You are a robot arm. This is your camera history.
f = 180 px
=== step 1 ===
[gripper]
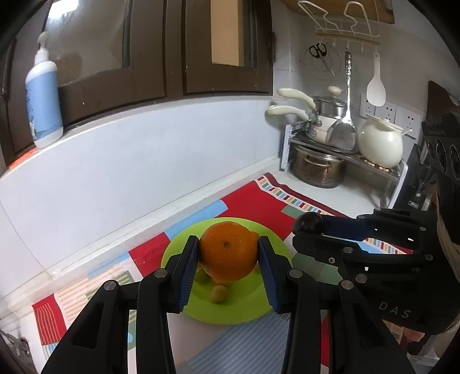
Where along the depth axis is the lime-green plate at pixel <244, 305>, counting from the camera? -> approx. 0.221 m
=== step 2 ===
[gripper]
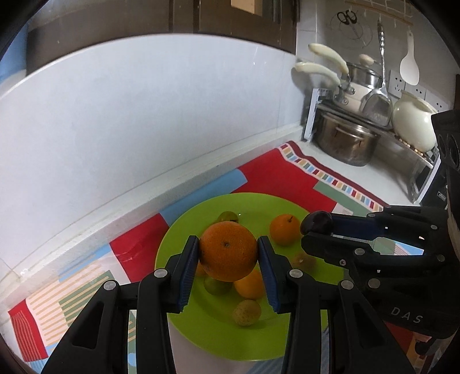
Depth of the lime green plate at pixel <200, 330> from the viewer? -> approx. 0.128 m
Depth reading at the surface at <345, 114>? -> approx. 0.339 m
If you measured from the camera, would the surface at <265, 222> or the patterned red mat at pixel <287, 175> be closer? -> the surface at <265, 222>
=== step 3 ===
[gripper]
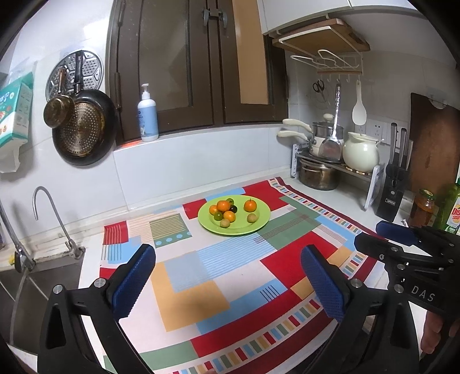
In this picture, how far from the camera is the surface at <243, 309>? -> approx. 0.272 m
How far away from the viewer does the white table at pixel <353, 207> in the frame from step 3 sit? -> approx. 0.539 m
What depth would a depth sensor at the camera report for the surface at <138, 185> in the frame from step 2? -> approx. 0.215 m
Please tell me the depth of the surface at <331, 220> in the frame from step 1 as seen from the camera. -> approx. 0.129 m
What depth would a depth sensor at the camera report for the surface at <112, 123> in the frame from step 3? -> approx. 0.395 m
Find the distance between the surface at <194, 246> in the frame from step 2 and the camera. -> approx. 0.103 m
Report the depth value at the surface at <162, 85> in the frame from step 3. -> approx. 0.504 m
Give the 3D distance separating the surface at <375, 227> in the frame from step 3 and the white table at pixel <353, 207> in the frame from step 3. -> approx. 0.129 m
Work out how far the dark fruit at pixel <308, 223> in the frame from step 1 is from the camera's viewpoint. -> approx. 0.128 m
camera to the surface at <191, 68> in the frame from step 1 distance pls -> approx. 0.315 m
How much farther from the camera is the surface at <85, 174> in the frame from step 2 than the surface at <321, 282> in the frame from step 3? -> 0.075 m
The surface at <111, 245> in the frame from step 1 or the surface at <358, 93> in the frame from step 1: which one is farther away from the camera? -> the surface at <358, 93> in the frame from step 1
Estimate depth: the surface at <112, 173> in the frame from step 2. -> approx. 0.179 m
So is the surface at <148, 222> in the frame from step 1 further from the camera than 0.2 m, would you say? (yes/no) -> yes
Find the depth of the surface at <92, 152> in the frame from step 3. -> approx. 0.383 m
